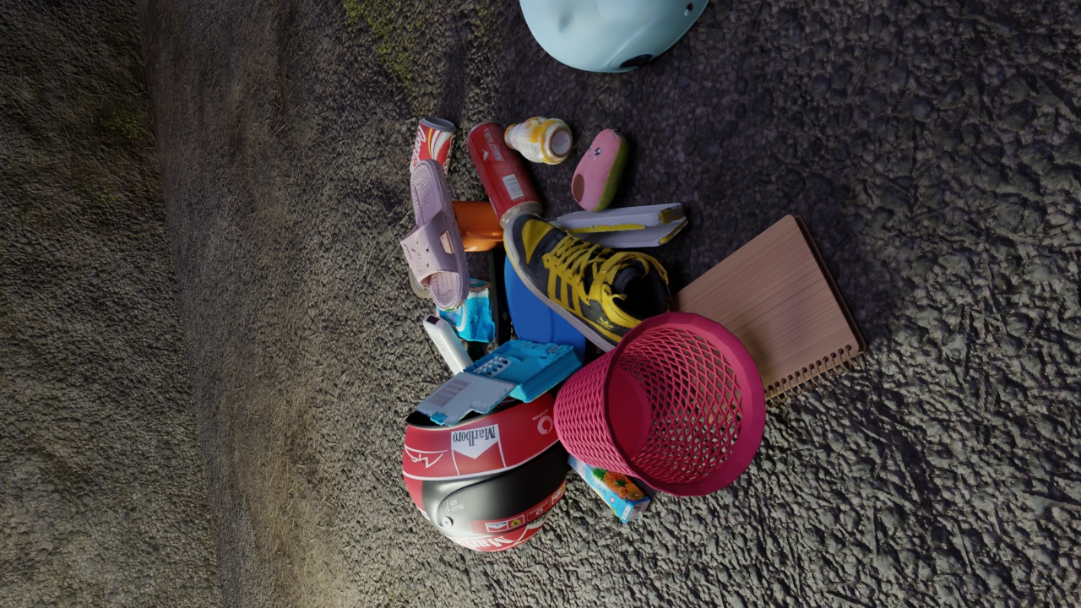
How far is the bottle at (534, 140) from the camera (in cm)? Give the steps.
Edges: (504, 140), (572, 140)
Actual size parallel to the image plane ≈ 9.6 cm
Size in pixels = 572 - 504 = 68 px
Focal length ≈ 770 px
Depth = focal length * actual size / size in pixels = 770 * 9.6 / 68 = 108.7 cm
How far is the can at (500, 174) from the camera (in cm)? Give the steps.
Edges: (479, 123), (520, 212)
Actual size parallel to the image plane ≈ 14.5 cm
Size in pixels = sqrt((520 - 479)^2 + (212 - 123)^2) = 98 px
Depth = focal length * actual size / size in pixels = 770 * 14.5 / 98 = 113.9 cm
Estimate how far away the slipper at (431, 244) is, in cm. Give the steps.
Edges: (415, 165), (452, 309)
Actual size parallel to the image plane ≈ 22.1 cm
Size in pixels = sqrt((452 - 415)^2 + (309 - 165)^2) = 149 px
Depth = focal length * actual size / size in pixels = 770 * 22.1 / 149 = 114.2 cm
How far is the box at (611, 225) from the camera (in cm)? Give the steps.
Edges: (552, 222), (684, 210)
Actual size parallel to the image plane ≈ 16.9 cm
Size in pixels = sqrt((684 - 552)^2 + (222 - 210)^2) = 133 px
Depth = focal length * actual size / size in pixels = 770 * 16.9 / 133 = 97.8 cm
